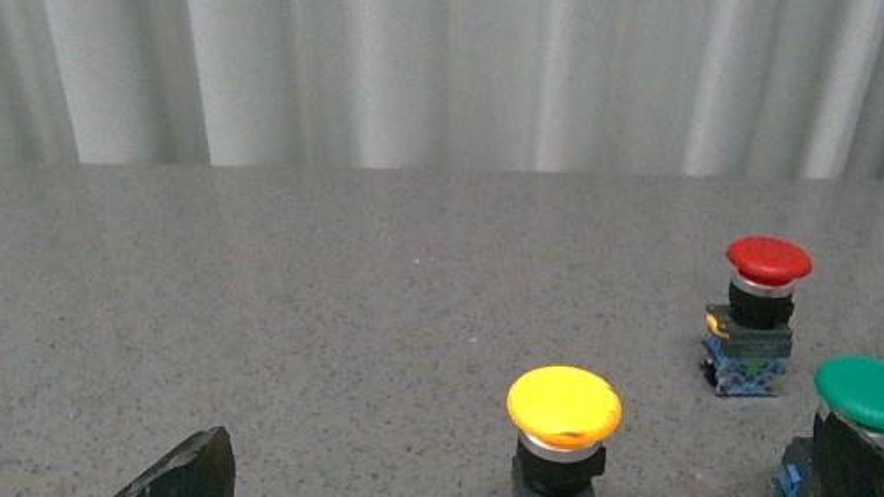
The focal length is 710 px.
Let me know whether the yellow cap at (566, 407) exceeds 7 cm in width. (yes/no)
No.

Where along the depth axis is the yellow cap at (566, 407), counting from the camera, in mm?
239 mm.

